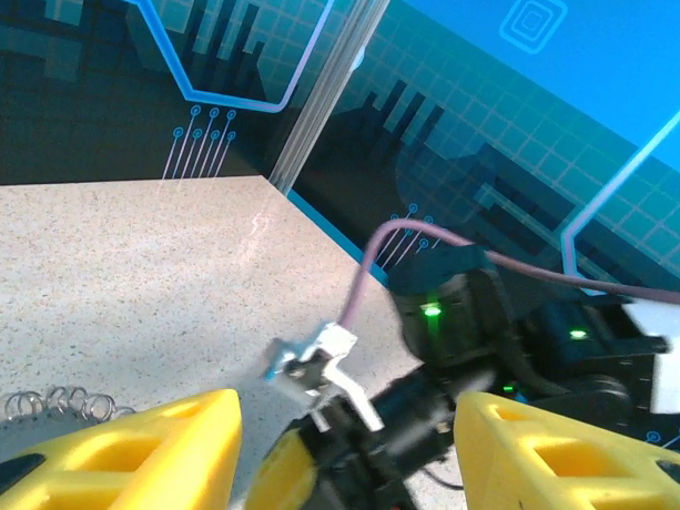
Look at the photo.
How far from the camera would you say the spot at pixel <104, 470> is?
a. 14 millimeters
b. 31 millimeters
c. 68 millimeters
c
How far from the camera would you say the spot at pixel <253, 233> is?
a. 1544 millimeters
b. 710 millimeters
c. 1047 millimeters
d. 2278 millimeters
b
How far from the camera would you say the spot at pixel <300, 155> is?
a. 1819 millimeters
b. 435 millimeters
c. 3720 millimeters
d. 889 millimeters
d
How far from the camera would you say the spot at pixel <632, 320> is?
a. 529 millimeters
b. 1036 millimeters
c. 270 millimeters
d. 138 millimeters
c
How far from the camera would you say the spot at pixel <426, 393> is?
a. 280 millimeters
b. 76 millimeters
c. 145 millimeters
a
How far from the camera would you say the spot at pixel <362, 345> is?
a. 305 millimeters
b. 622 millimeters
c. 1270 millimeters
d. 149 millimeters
b
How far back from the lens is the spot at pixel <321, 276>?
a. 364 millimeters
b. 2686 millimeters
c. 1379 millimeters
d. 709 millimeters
d
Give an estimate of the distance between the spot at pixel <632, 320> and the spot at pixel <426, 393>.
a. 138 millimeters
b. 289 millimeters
a
